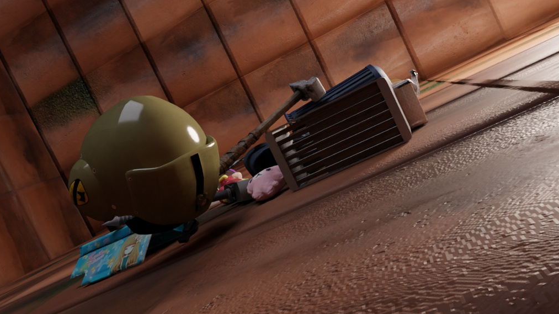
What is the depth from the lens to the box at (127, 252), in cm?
103.3
